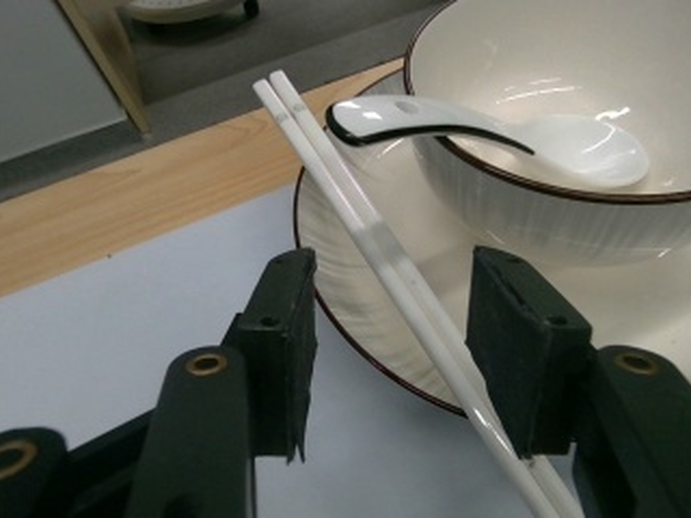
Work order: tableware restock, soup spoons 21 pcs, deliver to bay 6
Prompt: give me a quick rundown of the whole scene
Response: A dark two-jaw gripper is open over a table with a pale surface and a light wood edge. A white bowl with a dark rim sits on a matching plate, with a white and black spoon resting in the bowl and a pair of white chopsticks lying across the plate's edge. Grey flooring shows in the background.

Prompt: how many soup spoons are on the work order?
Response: 21 pcs

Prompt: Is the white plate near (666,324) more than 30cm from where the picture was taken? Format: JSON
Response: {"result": false}

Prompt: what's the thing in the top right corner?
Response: It's a glossy white bowl with a dark brown rim.

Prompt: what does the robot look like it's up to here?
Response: It seems to be handling tableware, with the open gripper around a pair of chopsticks.

